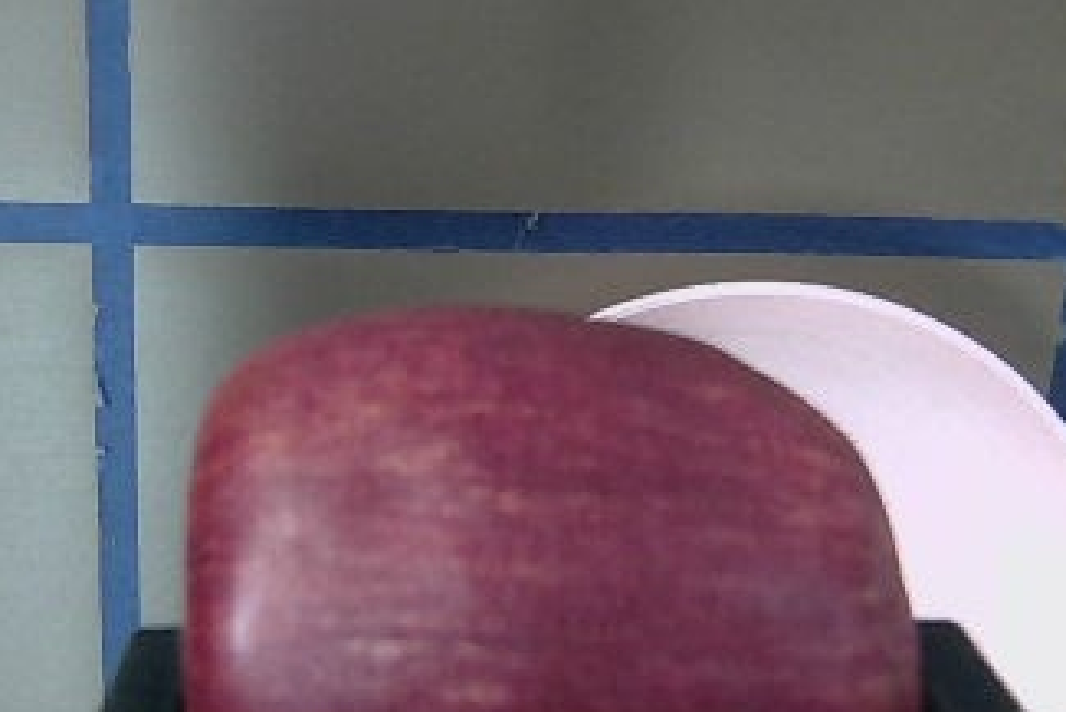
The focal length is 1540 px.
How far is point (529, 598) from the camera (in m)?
0.126
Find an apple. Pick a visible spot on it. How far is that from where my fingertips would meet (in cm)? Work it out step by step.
Where the fingertips would meet: at (543, 701), depth ≈ 15.9 cm
Apple: at (549, 654), depth ≈ 12.5 cm
Forward = object depth − fingertip depth = 12.5 − 15.9 = -3.4 cm
Right of the fingertips ≈ -0.2 cm
Down from the fingertips ≈ -1.2 cm
Straight-line distance = √(forward² + right² + down²) = √((-3.4)² + (-0.2)² + (-1.2)²) = 3.6 cm
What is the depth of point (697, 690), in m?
0.126
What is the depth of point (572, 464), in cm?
13.3
